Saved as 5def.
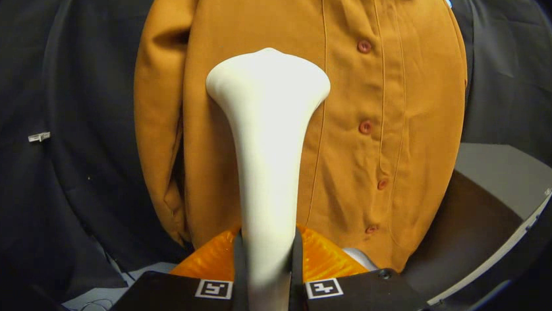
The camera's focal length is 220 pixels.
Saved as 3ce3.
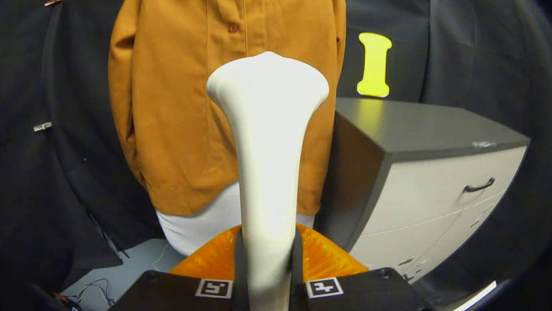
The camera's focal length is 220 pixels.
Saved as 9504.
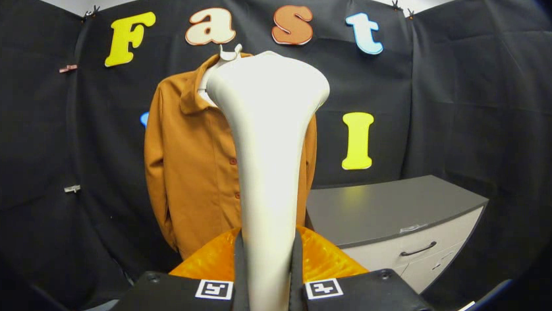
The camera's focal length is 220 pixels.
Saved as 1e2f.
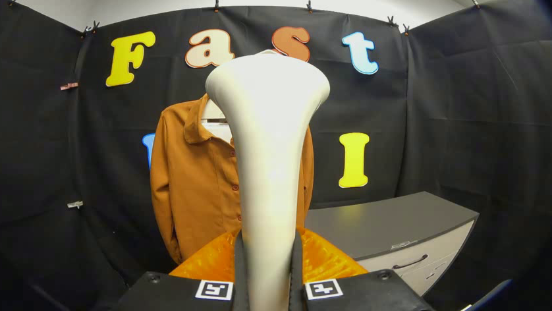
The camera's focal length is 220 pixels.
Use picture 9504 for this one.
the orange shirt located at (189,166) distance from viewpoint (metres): 0.485
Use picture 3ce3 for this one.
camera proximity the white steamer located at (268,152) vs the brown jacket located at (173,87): white steamer
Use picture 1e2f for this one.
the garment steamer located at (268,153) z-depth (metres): 0.114
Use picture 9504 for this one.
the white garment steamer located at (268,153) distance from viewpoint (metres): 0.113
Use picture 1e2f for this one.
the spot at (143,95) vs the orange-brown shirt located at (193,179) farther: spot at (143,95)
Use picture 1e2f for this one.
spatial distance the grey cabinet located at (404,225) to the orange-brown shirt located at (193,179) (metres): 0.567
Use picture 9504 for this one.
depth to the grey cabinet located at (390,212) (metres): 0.448
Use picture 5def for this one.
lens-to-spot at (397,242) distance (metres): 0.261
